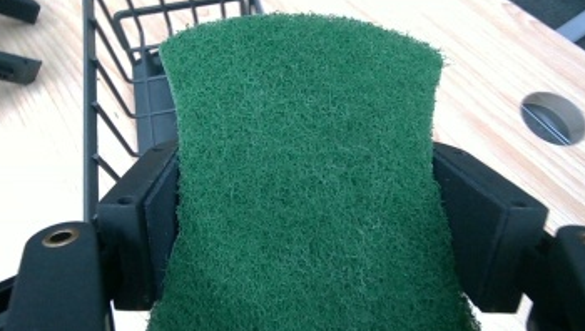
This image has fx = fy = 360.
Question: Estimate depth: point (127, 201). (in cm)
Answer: 6.4cm or so.

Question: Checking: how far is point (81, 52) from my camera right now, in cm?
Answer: That's 29.0cm.

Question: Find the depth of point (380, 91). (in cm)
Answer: Its depth is about 8.0cm.

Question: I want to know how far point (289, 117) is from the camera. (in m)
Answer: Roughly 0.076m from the viewpoint.

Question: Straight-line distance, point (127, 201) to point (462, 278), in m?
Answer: Roughly 0.067m.

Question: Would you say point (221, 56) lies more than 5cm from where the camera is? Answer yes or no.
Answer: yes

